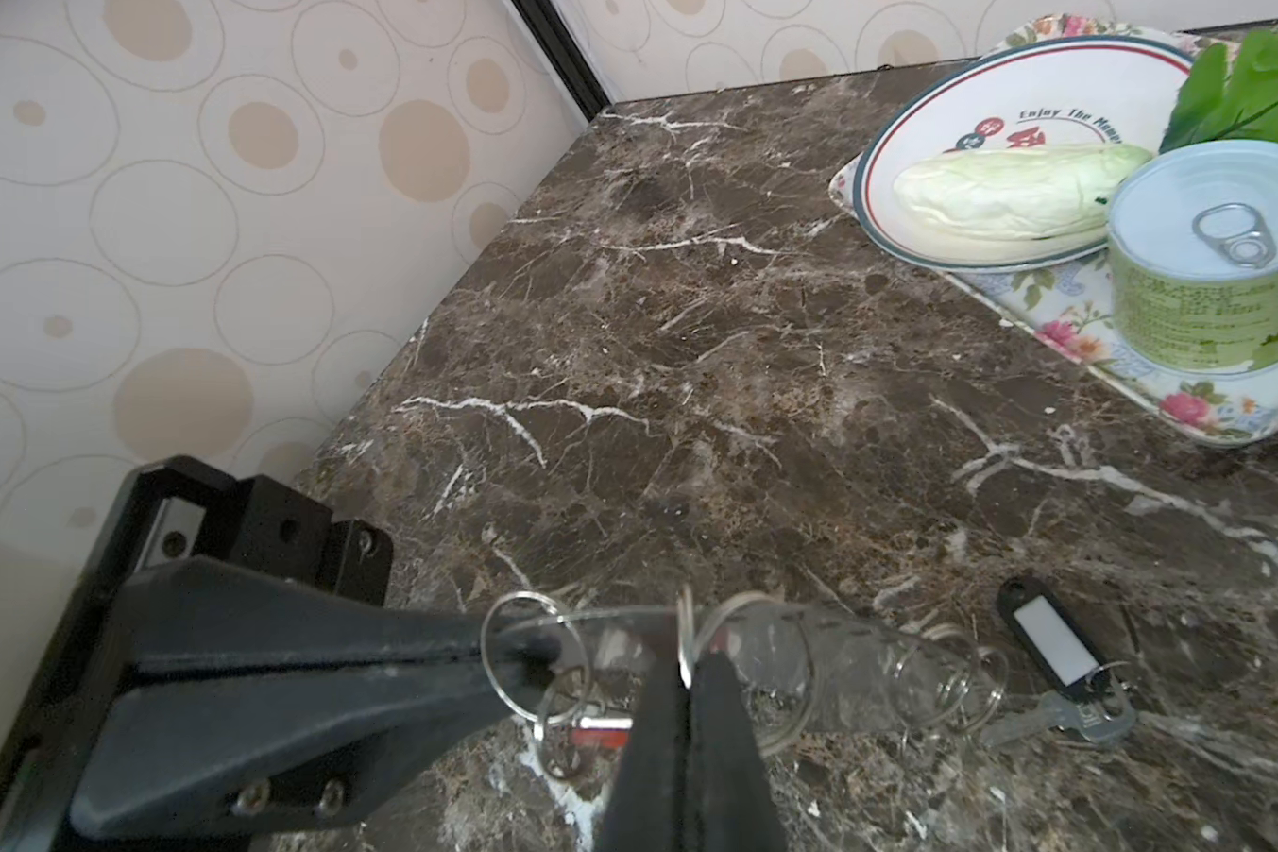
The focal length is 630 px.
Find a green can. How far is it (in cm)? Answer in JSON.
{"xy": [1225, 215], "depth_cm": 25.4}
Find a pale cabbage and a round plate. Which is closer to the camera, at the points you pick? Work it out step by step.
Pale cabbage: at (1017, 192), depth ≈ 33.3 cm
Round plate: at (1067, 90), depth ≈ 41.2 cm
Comparison: 33.3 < 41.2
Answer: pale cabbage
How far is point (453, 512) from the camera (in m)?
0.469
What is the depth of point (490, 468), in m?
0.479
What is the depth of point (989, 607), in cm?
26.7
